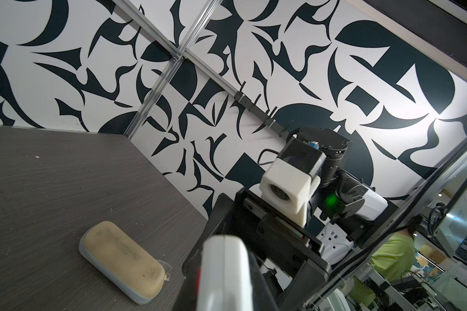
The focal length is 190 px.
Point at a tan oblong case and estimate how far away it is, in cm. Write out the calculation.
Position in the image: (121, 260)
Endpoints: (84, 233), (160, 290)
Size in pixels = √((160 - 84)² + (290 - 233)²) = 95 px
Real size ≈ 17.9 cm
Depth = focal length · real size / size in pixels = 190 · 17.9 / 95 = 35.8 cm
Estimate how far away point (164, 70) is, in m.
0.856
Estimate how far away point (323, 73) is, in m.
0.722
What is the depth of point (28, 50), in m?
0.455
